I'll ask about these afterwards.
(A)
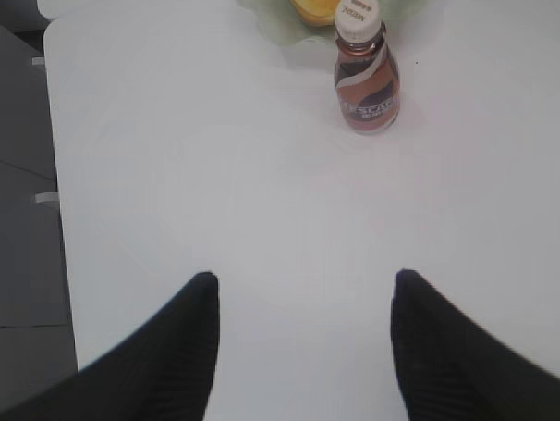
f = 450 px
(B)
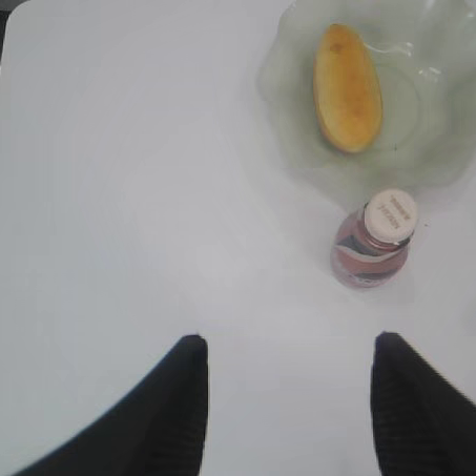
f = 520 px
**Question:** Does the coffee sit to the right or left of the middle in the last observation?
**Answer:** right

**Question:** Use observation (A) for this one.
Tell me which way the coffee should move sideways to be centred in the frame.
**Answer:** left

